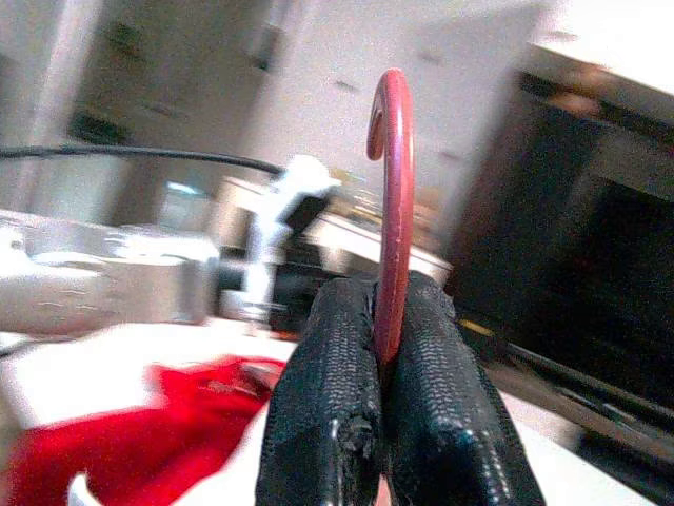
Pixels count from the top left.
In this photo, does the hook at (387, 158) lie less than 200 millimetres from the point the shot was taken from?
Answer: yep
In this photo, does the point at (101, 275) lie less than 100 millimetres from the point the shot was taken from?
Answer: nope
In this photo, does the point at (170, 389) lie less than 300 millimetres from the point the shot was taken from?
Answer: nope
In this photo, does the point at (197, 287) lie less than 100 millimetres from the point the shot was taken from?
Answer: nope
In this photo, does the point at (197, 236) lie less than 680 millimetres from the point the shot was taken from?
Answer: yep
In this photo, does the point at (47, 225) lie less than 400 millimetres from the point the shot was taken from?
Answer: yep
